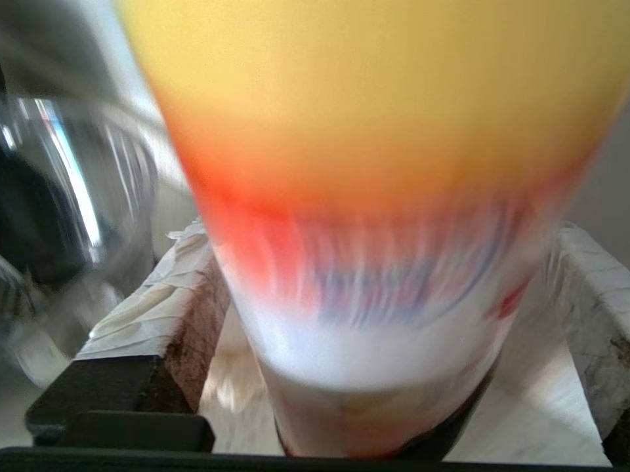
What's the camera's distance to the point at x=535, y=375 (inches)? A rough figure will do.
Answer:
Estimated at 7 inches.
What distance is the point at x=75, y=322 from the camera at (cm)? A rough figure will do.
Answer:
Looks like 17 centimeters.
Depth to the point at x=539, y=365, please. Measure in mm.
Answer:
179 millimeters from the camera.
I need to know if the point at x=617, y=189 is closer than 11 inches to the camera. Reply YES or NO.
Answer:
YES.
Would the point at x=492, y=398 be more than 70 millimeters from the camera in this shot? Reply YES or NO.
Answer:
YES.
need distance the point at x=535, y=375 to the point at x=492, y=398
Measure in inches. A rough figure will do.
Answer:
About 1 inch.
